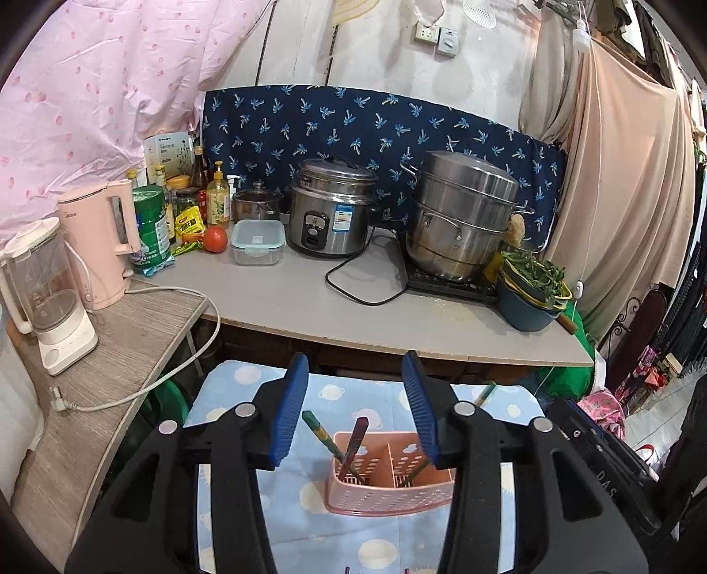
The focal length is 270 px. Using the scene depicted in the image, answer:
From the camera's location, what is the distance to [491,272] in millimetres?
755

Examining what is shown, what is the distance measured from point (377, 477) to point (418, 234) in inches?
23.10

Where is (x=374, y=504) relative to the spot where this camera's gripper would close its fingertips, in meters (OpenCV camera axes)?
(0.023, 0.219, 0.109)

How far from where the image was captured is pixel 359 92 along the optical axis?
74.9 centimetres

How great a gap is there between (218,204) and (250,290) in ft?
1.278

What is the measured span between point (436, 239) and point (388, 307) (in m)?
0.211

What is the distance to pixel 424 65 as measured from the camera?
0.759 metres

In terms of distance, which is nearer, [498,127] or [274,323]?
[274,323]

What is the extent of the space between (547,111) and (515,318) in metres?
0.861

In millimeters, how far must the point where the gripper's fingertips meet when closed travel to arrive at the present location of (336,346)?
432

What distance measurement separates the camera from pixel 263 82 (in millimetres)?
807

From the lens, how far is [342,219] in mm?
710

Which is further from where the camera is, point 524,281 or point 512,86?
point 512,86

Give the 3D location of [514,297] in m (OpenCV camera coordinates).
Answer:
(0.418, 0.030, 0.622)

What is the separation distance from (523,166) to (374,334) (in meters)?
0.867

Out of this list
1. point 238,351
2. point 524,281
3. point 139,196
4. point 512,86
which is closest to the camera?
point 139,196

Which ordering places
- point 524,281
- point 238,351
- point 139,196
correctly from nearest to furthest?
point 139,196 → point 524,281 → point 238,351

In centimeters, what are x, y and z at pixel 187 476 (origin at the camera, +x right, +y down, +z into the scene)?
(-4.8, 5.5, 5.3)

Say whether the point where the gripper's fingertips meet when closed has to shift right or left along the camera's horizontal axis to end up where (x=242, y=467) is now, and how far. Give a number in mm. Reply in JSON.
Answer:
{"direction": "left", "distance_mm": 28}

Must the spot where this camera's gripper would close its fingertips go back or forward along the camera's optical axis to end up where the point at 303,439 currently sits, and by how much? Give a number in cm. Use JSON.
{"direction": "forward", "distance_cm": 23.3}

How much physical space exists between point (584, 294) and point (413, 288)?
966 mm

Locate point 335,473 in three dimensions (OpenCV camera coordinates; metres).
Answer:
(-0.017, 0.169, 0.202)

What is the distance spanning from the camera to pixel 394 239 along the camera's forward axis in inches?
39.77

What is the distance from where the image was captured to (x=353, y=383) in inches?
18.59

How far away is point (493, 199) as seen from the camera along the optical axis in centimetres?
56.5

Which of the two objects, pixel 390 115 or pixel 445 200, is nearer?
pixel 445 200

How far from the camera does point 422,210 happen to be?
66.5 cm
